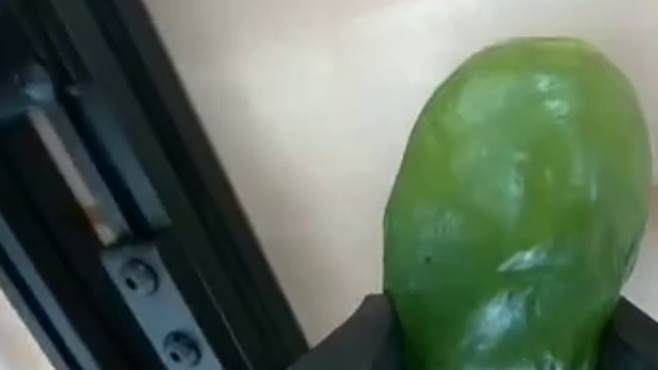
(1) I need to know: is the green cucumber at x=522, y=232 over 120 mm from the camera?
Solution: No
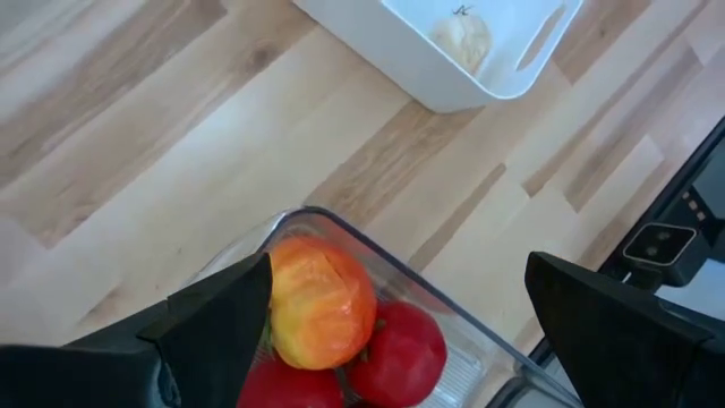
(2) I need to know: is the point at x=290, y=149 over 130 mm from the camera?
Solution: Yes
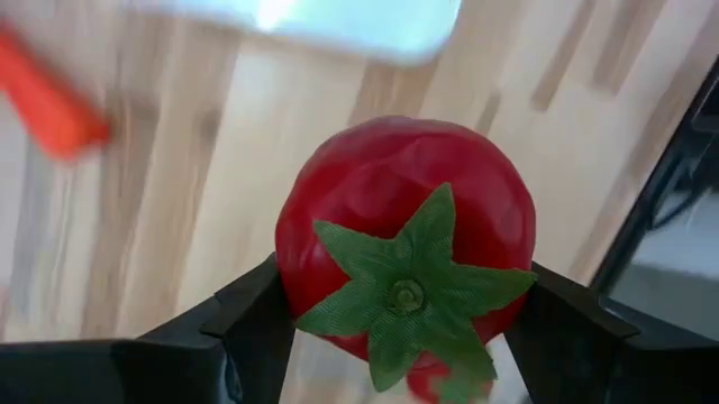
(3) I need to know: is the green leafy cap at x=404, y=240 over 50 mm from the camera?
Solution: Yes
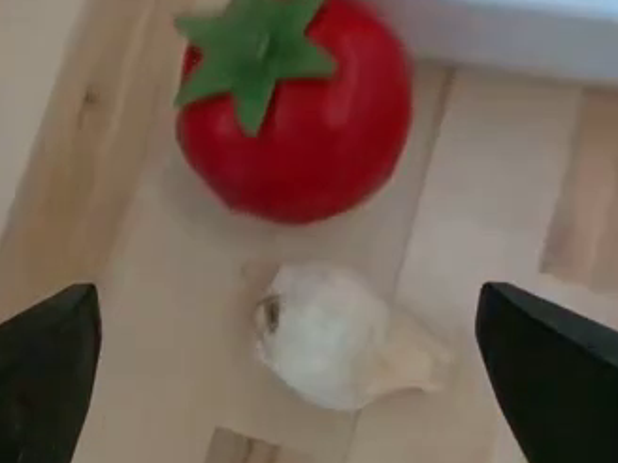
(4) I need to know: is the white garlic bulb at x=345, y=335 over 70 mm from the camera?
Solution: Yes
